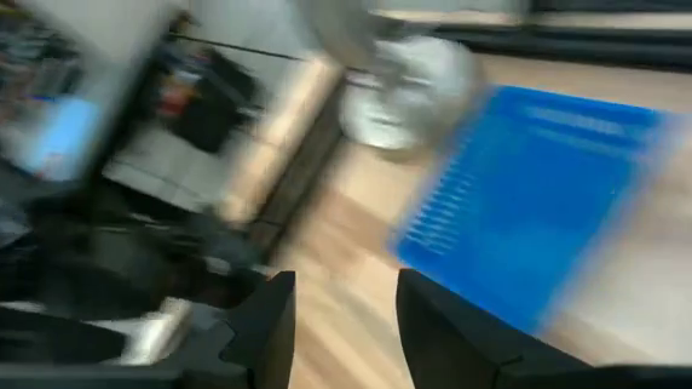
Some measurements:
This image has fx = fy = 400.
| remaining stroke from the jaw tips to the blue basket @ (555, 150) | 0.210 m |
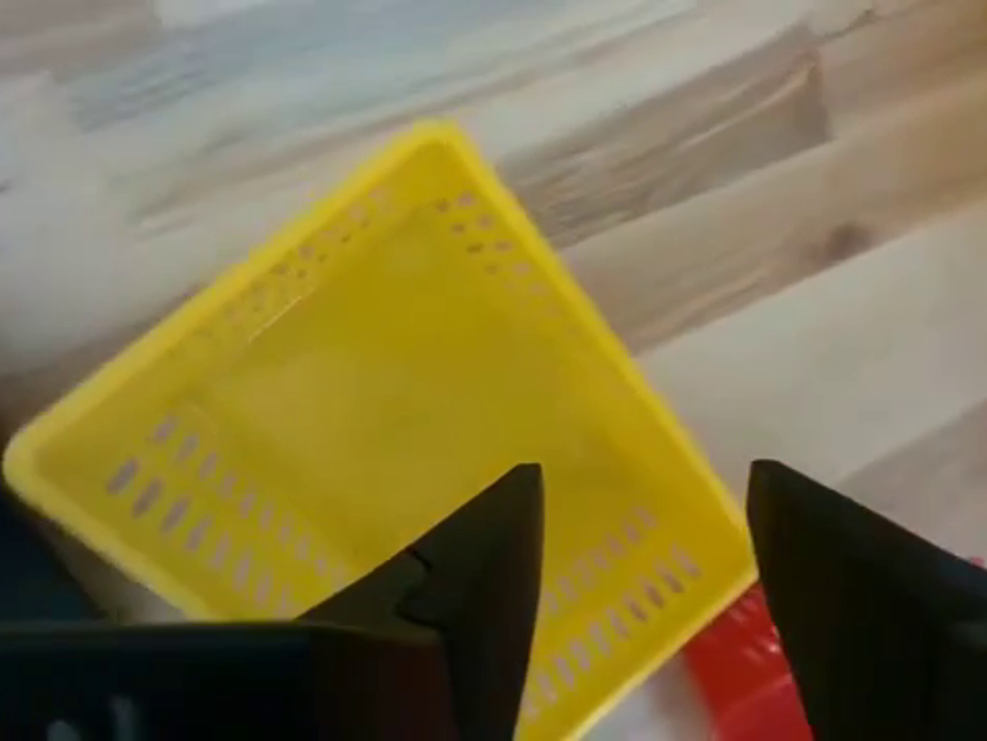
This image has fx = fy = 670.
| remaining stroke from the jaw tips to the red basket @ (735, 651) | 0.103 m |
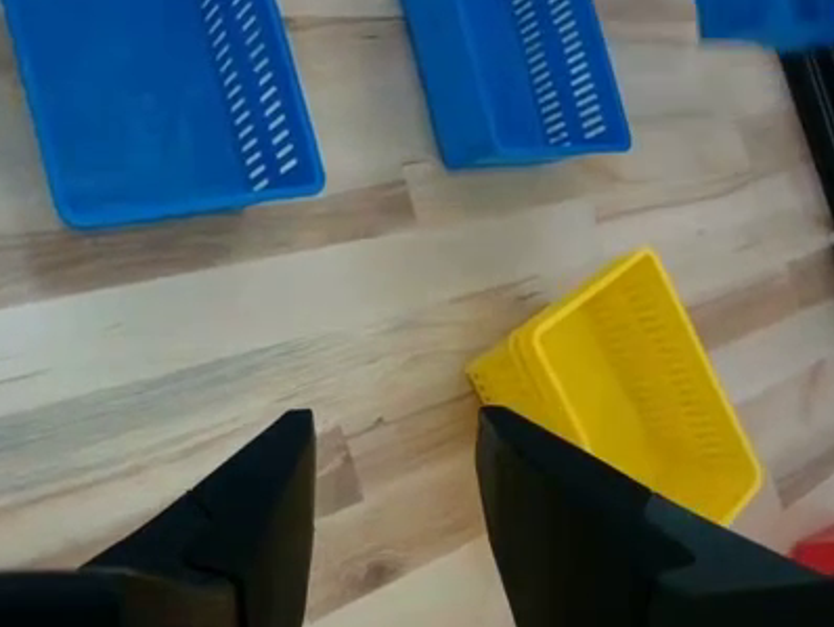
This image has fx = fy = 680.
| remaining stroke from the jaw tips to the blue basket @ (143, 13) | 0.261 m |
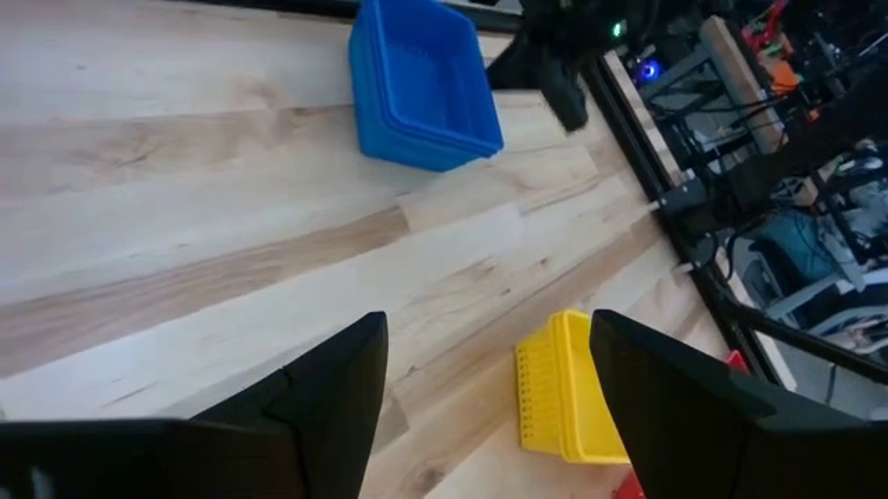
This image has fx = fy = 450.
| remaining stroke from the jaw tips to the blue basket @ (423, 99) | 0.368 m |
